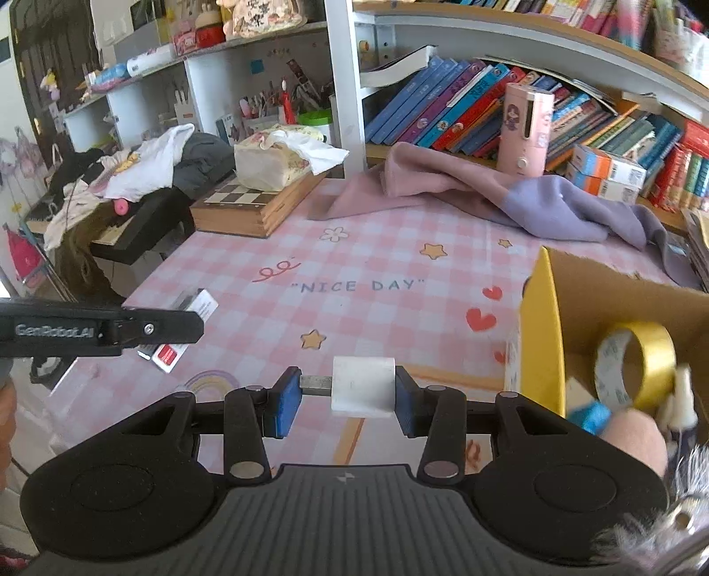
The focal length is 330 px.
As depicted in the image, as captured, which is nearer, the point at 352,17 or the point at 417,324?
the point at 417,324

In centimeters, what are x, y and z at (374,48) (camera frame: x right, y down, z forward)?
(6.8, -56.2, 59.8)

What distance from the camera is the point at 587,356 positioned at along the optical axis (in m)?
0.279

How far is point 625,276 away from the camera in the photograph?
0.678 feet

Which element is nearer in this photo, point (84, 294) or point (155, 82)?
point (84, 294)

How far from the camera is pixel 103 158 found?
64.5 cm

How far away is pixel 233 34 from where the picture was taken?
42.9 cm

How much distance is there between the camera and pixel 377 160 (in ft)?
1.901

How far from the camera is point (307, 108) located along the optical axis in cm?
68.5

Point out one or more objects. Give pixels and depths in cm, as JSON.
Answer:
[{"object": "pink checked table cover", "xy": [377, 266], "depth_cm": 41.0}]

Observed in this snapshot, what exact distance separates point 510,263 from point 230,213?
40.5 cm

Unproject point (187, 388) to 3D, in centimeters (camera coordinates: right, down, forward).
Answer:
(-16.0, 9.5, 30.1)

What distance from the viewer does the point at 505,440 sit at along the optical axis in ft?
0.217

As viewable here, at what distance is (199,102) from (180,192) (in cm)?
27.5

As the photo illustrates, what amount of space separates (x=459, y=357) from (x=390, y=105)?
0.494m

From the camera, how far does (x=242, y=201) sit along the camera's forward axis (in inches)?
18.61

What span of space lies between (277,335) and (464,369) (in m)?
0.193

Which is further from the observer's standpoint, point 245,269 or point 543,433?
point 245,269
